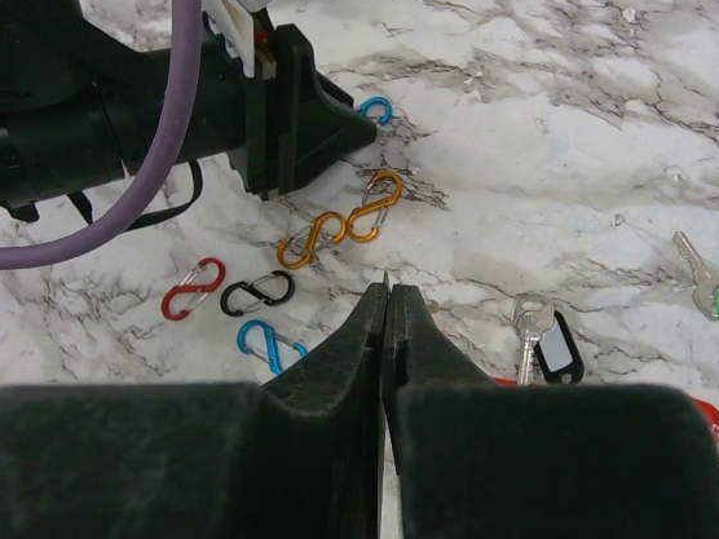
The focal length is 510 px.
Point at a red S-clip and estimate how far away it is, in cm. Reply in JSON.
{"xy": [186, 286], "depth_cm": 34.2}
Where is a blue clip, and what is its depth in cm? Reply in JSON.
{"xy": [270, 332], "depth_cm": 32.0}
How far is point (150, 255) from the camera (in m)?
0.361
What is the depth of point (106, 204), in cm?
38.4
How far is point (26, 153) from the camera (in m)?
0.200
